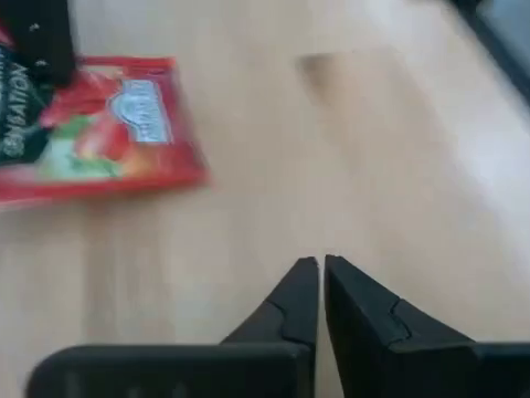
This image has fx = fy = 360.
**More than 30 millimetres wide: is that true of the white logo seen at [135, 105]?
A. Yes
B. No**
B

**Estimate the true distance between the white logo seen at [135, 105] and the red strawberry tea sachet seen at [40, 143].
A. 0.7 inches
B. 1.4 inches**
B

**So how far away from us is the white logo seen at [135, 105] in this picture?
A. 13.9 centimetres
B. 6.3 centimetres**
A

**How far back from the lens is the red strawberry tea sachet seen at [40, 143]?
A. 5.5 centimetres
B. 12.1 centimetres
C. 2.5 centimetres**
B

